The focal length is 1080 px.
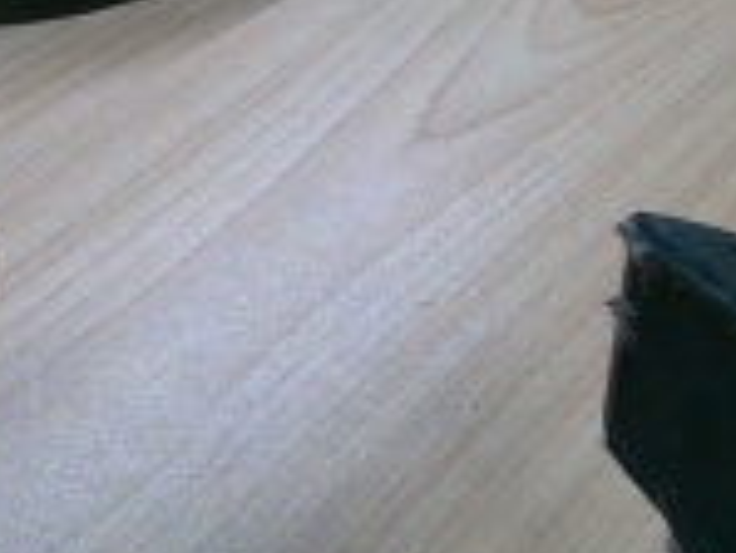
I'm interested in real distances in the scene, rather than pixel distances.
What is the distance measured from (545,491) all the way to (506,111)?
6.8 centimetres

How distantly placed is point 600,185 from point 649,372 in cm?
8.0

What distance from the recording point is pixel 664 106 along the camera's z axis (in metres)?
0.187

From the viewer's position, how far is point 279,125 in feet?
0.572

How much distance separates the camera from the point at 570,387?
15.1 centimetres

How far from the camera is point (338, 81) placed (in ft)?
0.598

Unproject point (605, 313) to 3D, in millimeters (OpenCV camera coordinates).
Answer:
(32, 5, 159)

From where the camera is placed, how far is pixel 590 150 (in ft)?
0.587

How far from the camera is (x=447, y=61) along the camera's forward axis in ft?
0.616

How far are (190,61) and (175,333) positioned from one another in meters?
0.056

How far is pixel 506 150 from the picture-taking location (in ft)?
0.580

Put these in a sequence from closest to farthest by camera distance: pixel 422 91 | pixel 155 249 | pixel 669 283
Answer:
1. pixel 669 283
2. pixel 155 249
3. pixel 422 91

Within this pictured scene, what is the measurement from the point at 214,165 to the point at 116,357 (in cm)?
3.8

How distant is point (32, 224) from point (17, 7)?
47 mm

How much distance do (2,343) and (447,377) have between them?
6.1 cm

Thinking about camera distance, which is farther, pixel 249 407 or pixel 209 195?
pixel 209 195

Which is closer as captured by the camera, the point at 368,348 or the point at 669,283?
the point at 669,283

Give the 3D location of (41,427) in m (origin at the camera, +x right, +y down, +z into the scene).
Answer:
(-0.043, 0.020, 0.137)

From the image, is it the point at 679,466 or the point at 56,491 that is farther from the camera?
the point at 56,491

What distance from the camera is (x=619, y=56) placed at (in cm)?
19.3

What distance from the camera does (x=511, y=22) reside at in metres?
0.196

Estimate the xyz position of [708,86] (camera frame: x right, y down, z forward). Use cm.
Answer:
(5.6, -3.2, 19.1)

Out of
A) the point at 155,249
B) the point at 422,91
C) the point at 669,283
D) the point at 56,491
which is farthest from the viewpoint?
the point at 422,91
